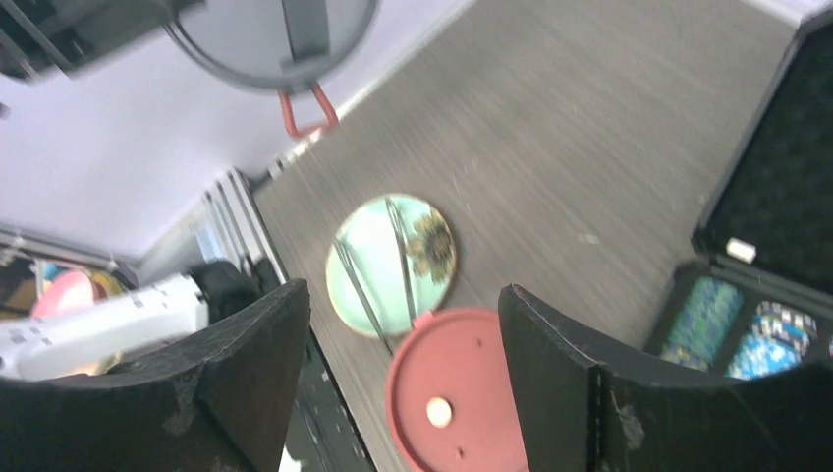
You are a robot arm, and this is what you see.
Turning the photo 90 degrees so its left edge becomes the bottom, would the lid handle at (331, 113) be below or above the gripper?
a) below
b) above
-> a)
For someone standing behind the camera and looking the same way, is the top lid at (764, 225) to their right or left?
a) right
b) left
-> a)
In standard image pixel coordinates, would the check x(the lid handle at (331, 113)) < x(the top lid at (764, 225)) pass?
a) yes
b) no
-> a)
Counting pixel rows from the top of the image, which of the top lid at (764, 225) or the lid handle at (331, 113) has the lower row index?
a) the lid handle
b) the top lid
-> a)
